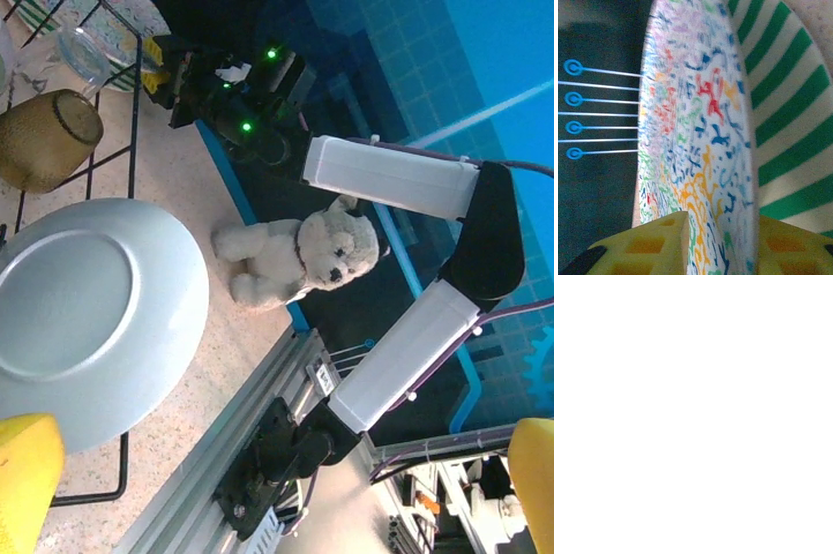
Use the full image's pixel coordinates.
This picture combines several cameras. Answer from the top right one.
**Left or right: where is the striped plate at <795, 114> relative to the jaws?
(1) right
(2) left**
1

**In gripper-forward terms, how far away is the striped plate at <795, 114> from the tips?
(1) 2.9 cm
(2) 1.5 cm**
1

